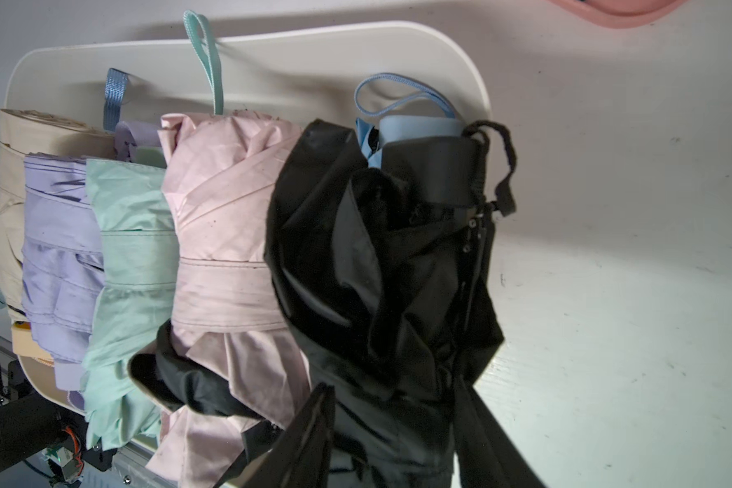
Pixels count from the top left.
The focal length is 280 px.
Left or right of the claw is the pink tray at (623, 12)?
right
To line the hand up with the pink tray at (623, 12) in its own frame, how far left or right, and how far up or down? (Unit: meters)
right by 0.134, then up by 0.125
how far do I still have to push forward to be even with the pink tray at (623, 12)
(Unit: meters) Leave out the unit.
0.136
